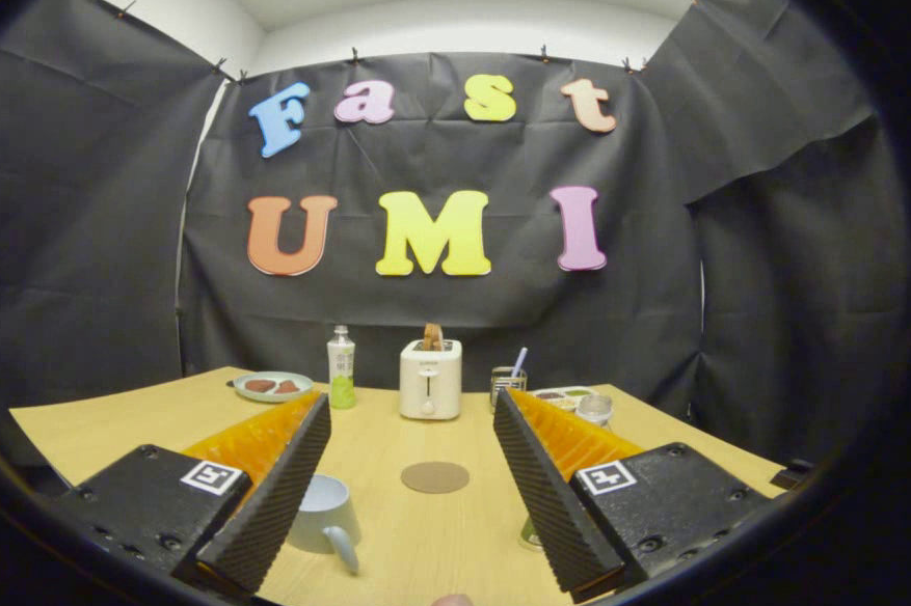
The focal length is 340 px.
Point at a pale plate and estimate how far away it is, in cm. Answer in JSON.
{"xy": [272, 386], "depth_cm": 71.0}
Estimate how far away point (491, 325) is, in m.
0.922
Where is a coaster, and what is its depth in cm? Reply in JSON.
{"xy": [435, 476], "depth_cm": 37.9}
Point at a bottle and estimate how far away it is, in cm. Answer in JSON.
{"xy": [341, 368], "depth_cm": 68.2}
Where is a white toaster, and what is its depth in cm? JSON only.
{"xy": [430, 379], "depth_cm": 62.1}
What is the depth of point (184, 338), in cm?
96.8
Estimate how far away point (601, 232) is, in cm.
91.6
